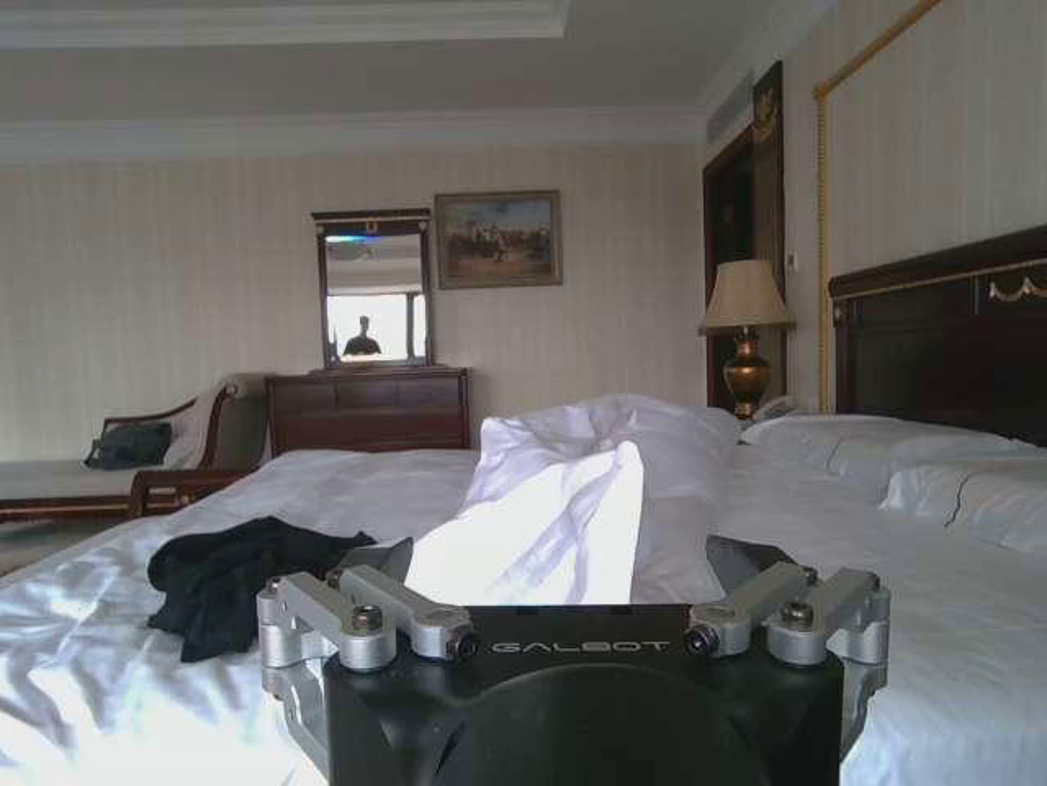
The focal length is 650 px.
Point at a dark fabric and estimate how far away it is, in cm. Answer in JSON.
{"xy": [128, 446], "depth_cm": 358.3}
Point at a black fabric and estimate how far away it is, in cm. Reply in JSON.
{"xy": [213, 573], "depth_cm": 80.5}
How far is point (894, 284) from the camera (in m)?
2.110
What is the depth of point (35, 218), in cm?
401.3
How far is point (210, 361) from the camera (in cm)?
411.8
